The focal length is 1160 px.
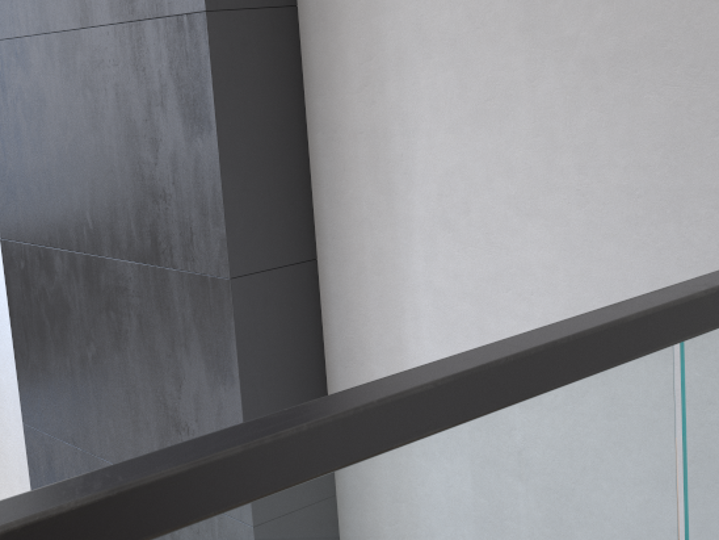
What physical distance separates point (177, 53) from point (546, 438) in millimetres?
2257

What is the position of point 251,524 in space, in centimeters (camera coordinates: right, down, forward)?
(-9, 21, 97)

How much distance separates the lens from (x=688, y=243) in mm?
2513

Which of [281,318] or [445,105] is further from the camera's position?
[281,318]

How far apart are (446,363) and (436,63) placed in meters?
1.92

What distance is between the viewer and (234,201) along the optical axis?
3.21 metres

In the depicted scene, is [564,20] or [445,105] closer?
[564,20]

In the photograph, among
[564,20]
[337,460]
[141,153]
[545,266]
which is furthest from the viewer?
[141,153]

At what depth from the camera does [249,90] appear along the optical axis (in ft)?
10.5

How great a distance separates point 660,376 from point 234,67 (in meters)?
2.05

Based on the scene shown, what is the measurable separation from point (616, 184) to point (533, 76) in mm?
324

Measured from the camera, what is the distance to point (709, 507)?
144 cm

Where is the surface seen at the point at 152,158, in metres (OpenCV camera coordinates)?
(-0.61, -0.33, 3.42)

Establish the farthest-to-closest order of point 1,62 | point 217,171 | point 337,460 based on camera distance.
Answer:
point 1,62, point 217,171, point 337,460

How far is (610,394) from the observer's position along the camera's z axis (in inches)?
50.8

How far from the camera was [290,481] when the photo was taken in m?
0.97

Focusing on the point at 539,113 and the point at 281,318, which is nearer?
the point at 539,113

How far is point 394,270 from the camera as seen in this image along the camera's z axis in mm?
3200

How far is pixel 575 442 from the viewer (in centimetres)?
126

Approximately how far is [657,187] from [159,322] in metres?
1.64

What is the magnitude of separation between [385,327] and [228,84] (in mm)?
800

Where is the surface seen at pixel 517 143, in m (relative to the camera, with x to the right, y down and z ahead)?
(0.37, -0.30, 2.80)

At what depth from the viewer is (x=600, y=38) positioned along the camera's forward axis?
8.46ft
